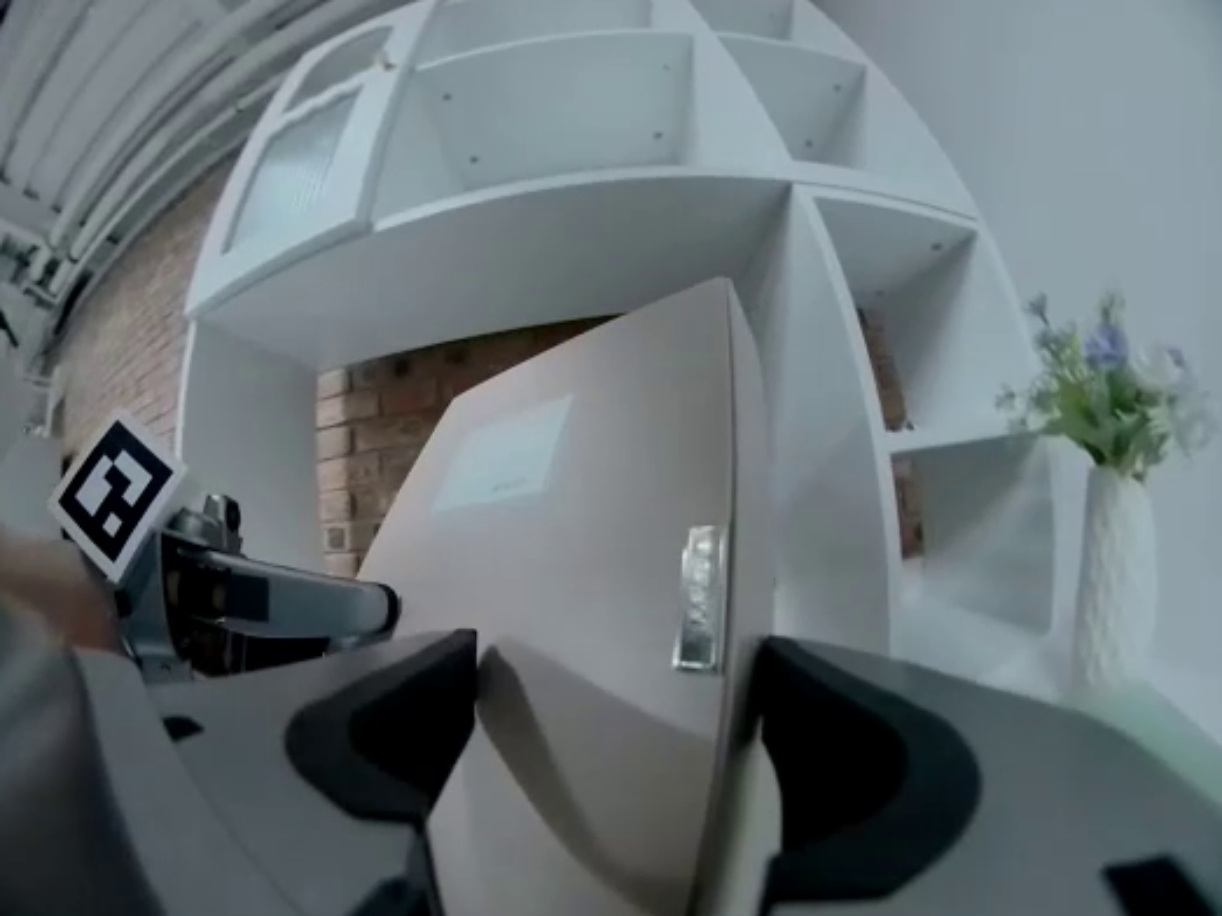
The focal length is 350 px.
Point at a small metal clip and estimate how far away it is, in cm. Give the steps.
Pixel: (702, 597)
Endpoints: (695, 672), (709, 525)
Size in the image = √((709 - 695)² + (672 - 525)²) = 148 px
Real size ≈ 3.2 cm
Depth = focal length · real size / size in the image = 350 · 3.2 / 148 = 7.6 cm
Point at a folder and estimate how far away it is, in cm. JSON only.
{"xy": [580, 568], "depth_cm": 9.3}
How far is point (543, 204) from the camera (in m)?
0.27
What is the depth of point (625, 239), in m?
0.34
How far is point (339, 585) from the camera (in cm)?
12.8
